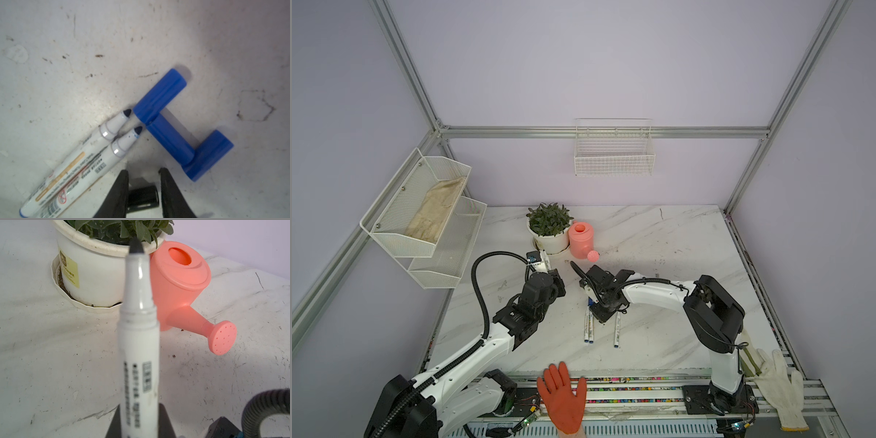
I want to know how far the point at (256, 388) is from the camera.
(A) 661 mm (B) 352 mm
B
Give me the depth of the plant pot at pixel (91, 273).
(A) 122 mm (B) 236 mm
B
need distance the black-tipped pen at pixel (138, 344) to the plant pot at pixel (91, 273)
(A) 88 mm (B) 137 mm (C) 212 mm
C
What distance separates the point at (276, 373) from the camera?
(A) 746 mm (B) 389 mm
B
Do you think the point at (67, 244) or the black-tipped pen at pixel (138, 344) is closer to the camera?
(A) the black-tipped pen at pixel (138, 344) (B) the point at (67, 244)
A
